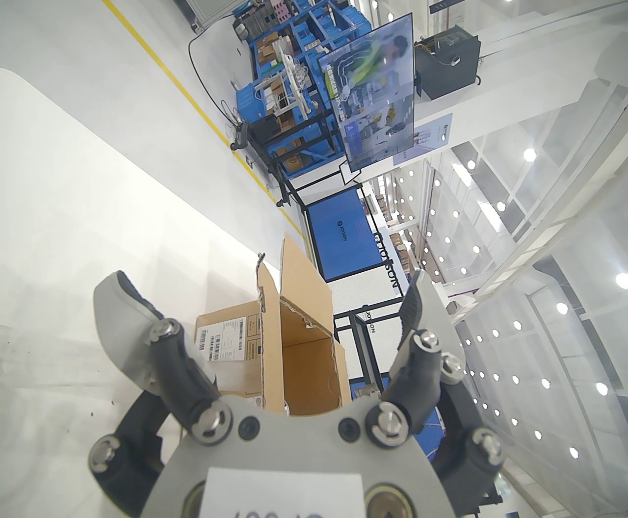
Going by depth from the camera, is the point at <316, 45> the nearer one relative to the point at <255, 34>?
yes
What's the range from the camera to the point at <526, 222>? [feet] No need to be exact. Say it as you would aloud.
fourteen feet
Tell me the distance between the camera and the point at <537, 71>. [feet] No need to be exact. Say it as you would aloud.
nine feet
